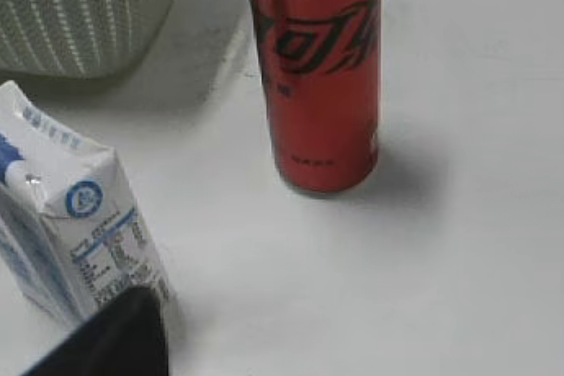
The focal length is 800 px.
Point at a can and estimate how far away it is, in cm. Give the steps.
Pixel: (317, 40)
Edge pixels: (255, 40), (380, 40)
Size in pixels = 380 - 255 = 125 px
True size ~ 5.2 cm
Depth = focal length * true size / size in pixels = 800 * 5.2 / 125 = 33.3 cm
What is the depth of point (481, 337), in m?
0.35
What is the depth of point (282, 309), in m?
0.36
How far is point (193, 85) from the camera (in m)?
0.45
